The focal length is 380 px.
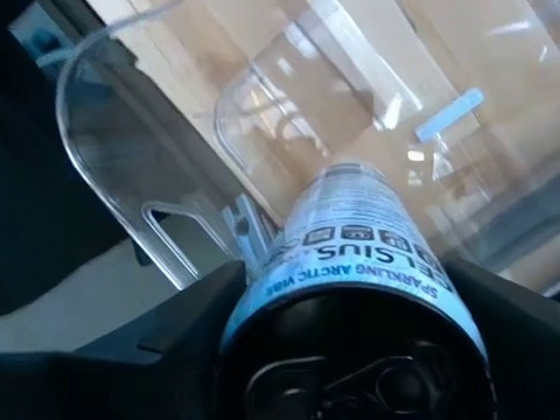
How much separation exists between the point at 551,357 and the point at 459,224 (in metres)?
0.169

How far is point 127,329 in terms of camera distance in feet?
0.222

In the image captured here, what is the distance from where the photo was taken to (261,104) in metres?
0.217

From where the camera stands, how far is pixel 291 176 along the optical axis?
22.5 cm

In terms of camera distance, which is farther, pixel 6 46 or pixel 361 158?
pixel 6 46

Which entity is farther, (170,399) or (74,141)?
(74,141)

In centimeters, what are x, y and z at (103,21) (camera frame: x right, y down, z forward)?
(-9.8, -10.6, 21.9)

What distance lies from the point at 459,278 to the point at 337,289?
1.65 inches

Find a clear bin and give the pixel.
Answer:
(153, 152)

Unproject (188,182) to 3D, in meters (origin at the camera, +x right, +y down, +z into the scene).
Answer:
(-0.055, -0.017, 0.235)

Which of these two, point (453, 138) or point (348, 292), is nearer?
point (348, 292)

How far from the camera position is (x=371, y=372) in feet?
0.223

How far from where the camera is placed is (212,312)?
79mm

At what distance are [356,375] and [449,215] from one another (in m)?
0.173

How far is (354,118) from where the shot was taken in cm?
21.1

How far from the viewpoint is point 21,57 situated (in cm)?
23.8

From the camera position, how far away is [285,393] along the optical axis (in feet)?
0.231

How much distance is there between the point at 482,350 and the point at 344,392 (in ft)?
0.088
